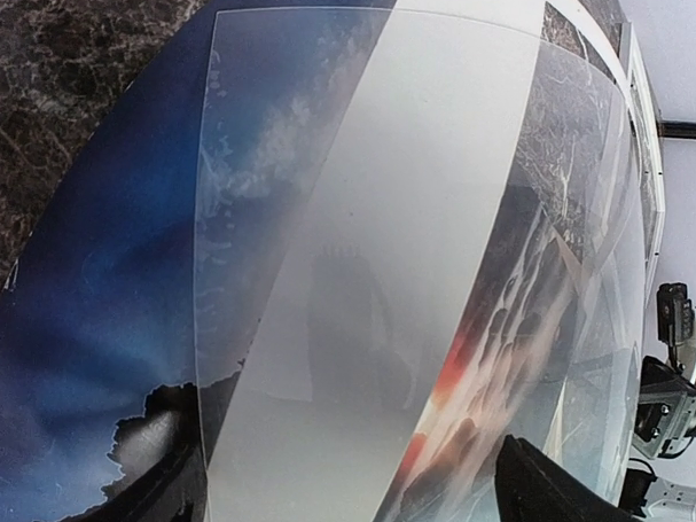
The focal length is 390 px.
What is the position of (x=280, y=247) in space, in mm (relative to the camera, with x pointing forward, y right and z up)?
(121, -21, 4)

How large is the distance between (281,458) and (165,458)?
5.8 centimetres

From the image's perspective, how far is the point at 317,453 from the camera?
0.138 meters

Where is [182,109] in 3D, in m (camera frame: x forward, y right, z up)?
(0.098, -0.046, 0.042)

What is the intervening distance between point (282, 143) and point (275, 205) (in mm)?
19

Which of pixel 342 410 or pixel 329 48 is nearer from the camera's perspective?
pixel 329 48

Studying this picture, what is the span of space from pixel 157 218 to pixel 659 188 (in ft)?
2.655

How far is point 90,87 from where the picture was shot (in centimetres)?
8.1

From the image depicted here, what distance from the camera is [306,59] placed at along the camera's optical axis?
11.6 centimetres

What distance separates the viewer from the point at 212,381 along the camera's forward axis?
4.49 inches

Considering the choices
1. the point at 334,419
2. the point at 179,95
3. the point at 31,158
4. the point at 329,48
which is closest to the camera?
the point at 31,158

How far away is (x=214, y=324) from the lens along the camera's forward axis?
0.113 m

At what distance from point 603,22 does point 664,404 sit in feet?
1.281

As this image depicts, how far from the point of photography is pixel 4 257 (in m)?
0.074

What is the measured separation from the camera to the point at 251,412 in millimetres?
122

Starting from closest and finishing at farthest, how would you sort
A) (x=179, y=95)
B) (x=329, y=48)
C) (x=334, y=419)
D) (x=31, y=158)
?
1. (x=31, y=158)
2. (x=179, y=95)
3. (x=329, y=48)
4. (x=334, y=419)

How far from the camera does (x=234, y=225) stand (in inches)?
4.42

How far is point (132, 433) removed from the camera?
0.100m

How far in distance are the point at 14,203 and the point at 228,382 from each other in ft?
0.271

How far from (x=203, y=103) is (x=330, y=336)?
86 mm

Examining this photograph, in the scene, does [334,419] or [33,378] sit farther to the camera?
[334,419]

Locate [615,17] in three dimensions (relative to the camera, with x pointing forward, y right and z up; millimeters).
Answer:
(352, 340, 307)

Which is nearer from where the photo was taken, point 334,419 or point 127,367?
point 127,367
